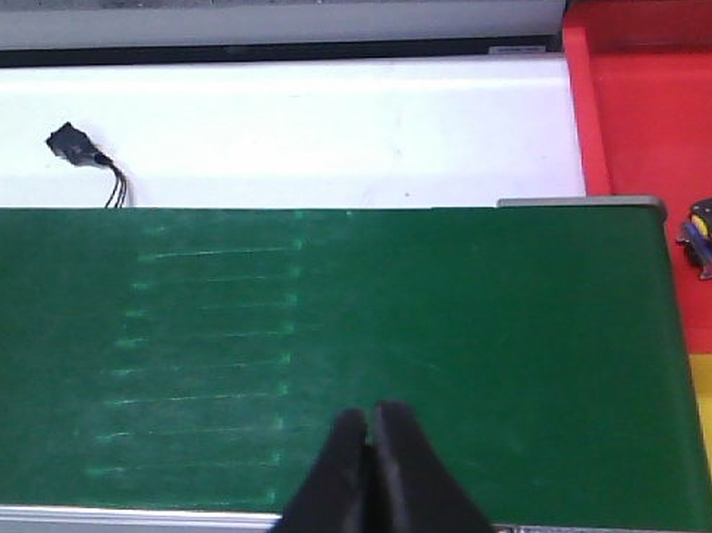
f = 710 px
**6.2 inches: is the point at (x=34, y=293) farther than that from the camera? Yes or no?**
yes

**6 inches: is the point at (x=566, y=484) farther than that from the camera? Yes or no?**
yes

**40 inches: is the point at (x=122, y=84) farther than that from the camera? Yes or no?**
no

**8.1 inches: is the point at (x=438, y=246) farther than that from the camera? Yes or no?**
yes

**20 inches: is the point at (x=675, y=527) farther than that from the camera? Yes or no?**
no

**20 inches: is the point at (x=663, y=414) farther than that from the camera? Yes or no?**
no

